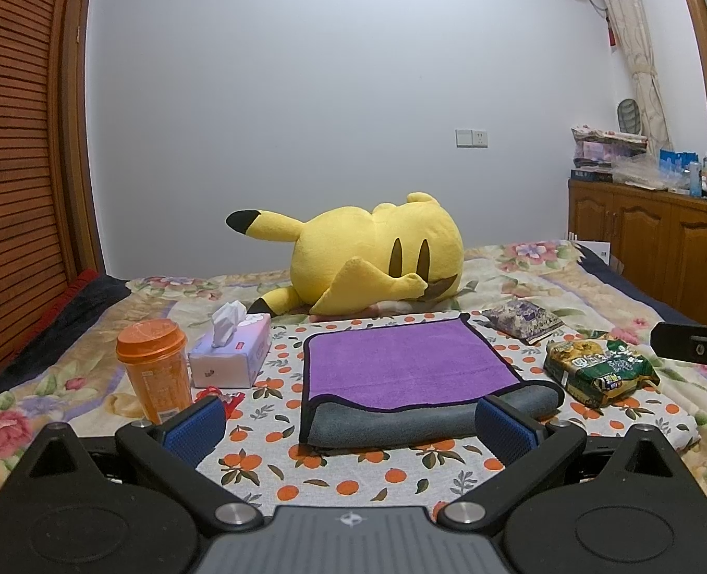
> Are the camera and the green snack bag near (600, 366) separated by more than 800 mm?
No.
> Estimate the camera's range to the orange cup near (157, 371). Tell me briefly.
The distance between the lens and the orange cup near (157, 371) is 365 mm.
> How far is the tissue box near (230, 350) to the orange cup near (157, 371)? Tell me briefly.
Between the tissue box near (230, 350) and the orange cup near (157, 371), the distance is 154 mm.
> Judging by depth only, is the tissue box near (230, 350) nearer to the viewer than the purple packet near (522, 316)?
Yes.
